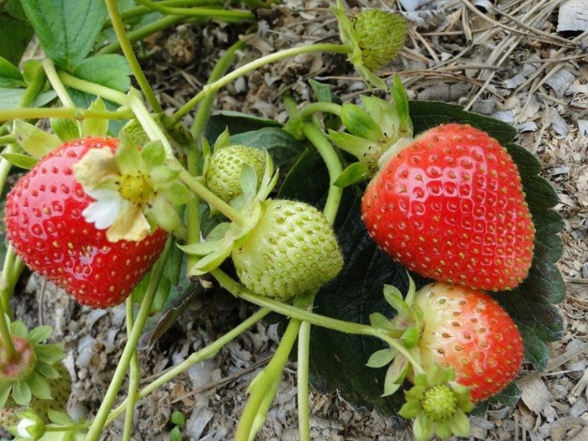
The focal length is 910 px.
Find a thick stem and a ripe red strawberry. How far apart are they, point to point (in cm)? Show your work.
Thick stem: pixel (251, 68), depth ≈ 19.9 cm
Ripe red strawberry: pixel (453, 209), depth ≈ 18.1 cm
Gap across the image ≈ 5.1 cm
Depth gap = 19.9 − 18.1 = 1.8 cm
Distance = √(gap across the image² + depth gap²) = √(5.1² + 1.8²) = 5.4 cm
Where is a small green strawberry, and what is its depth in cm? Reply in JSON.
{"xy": [287, 251], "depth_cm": 17.4}
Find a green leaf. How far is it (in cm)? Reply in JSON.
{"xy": [381, 269], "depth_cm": 21.4}
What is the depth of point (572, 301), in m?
0.206
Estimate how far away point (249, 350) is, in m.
0.233
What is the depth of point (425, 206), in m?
0.182
